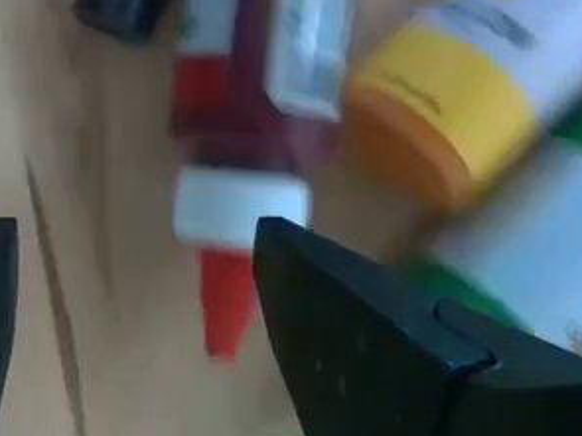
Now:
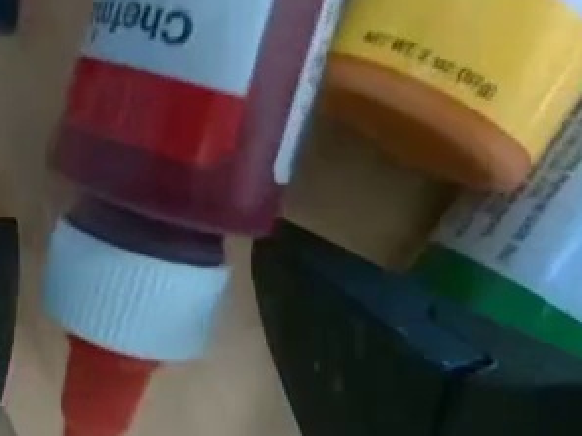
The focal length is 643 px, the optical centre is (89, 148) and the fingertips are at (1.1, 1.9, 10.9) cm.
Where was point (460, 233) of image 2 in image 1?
[436, 240]
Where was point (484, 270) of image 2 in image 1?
[448, 265]
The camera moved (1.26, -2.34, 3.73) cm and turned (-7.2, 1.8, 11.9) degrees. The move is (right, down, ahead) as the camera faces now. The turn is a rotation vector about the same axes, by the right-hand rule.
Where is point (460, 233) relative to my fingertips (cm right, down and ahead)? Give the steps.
Same point in image 1: (436, 240)
Lens distortion: small
Without the rotation = (436, 240) rotated by (7.2, -1.8, -11.9) degrees = (412, 89)
Parallax in y = 89 - 233 = -144 px
Pixels from centre = 89 - 148 = -59 px
Depth = (focal length · move down - pixels from centre · move ahead) / parallax = (643 · (-2.34) - (-59) · 3.73) / (-144) = (-1504.62 - (-220.07)) / (-144) = -1284.55 / (-144) = 8.9 cm
Right of the camera = (x - centre x) · depth / focal length = (460 - 89) · 8.9 / 643 = 5.1 cm
Down from the camera = (y - centre y) · depth / focal length = (233 - 148) · 8.9 / 643 = 1.2 cm
Offset = (right, down, depth) - fingertips = (5.1, 1.2, 8.9) - (1.1, 1.9, 10.9) = (4.0, -0.7, -2.0) cm
Between the fingers? maybe
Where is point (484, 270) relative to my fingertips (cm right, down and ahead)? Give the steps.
Same point in image 1: (448, 265)
Lens distortion: small
Without the rotation = (448, 265) rotated by (7.2, -1.8, -11.9) degrees = (427, 110)
Parallax in y = 110 - 270 = -160 px
Pixels from centre = 110 - 148 = -38 px
Depth = (focal length · move down - pixels from centre · move ahead) / parallax = (643 · (-2.34) - (-38) · 3.73) / (-160) = (-1504.62 - (-141.74)) / (-160) = -1362.88 / (-160) = 8.5 cm
Right of the camera = (x - centre x) · depth / focal length = (484 - 89) · 8.5 / 643 = 5.2 cm
Down from the camera = (y - centre y) · depth / focal length = (270 - 148) · 8.5 / 643 = 1.6 cm
Offset = (right, down, depth) - fingertips = (5.2, 1.6, 8.5) - (1.1, 1.9, 10.9) = (4.1, -0.3, -2.4) cm
Between the fingers? maybe
